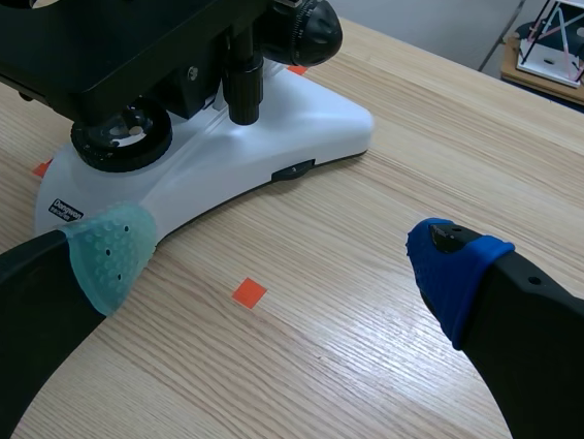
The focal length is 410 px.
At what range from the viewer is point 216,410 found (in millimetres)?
261

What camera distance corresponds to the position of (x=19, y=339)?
0.287 ft

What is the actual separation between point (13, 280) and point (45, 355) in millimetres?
22

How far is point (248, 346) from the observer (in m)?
0.28

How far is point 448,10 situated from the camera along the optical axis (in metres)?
1.21

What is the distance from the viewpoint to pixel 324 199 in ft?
1.19

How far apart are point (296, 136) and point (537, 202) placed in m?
0.24

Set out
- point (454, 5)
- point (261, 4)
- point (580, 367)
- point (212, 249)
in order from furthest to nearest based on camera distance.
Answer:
point (454, 5)
point (212, 249)
point (261, 4)
point (580, 367)

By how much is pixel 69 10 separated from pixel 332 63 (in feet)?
1.15

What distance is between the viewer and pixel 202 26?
192mm

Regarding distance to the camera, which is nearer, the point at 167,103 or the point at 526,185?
the point at 167,103

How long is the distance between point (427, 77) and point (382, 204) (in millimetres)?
208

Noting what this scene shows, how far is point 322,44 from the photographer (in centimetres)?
28.2

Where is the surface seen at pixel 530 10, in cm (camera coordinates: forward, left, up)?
(112.2, -68.9, 60.2)

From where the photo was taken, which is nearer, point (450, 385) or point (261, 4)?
point (261, 4)

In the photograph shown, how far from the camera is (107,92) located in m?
0.16

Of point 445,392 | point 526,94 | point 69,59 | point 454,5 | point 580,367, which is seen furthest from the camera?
point 454,5

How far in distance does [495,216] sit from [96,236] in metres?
0.35

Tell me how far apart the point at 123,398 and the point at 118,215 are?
7.76 inches

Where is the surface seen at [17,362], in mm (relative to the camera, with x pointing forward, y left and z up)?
(88, 59, -31)

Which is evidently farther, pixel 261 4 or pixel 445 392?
pixel 445 392

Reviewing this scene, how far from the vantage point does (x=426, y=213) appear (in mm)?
360

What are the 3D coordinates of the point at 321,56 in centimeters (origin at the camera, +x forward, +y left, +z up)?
(28.8, -2.1, 11.7)
